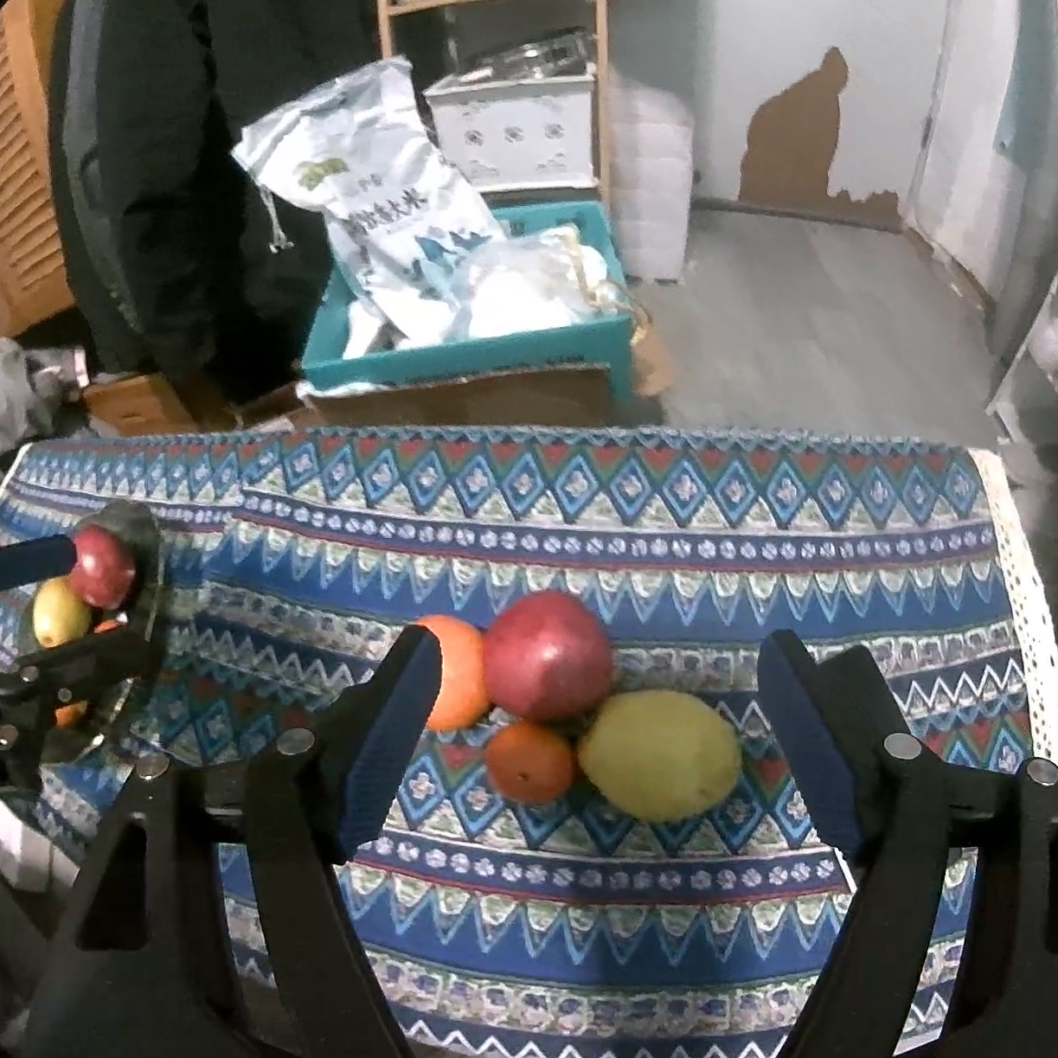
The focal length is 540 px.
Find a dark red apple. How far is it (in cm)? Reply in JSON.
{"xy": [545, 653], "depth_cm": 24.4}
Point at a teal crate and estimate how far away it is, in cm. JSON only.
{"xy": [599, 341], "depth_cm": 51.6}
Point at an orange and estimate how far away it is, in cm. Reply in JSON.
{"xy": [464, 700], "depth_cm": 25.5}
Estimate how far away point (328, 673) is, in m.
0.293
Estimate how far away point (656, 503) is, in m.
0.355
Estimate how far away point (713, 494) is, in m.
0.354
